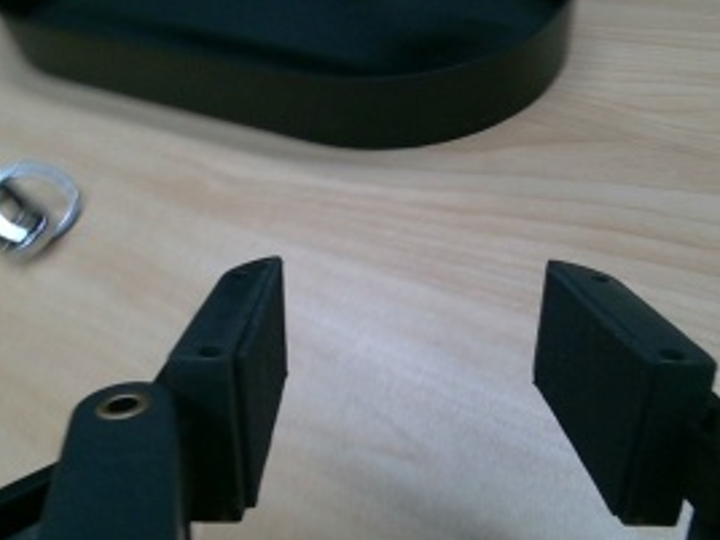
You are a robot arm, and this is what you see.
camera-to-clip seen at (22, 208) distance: 22 centimetres.
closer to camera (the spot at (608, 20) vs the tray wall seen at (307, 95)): The tray wall seen at (307, 95).
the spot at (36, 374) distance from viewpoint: 17 centimetres.
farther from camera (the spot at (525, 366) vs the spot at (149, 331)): The spot at (149, 331).
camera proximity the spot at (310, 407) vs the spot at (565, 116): The spot at (310, 407).
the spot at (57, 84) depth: 28 centimetres.
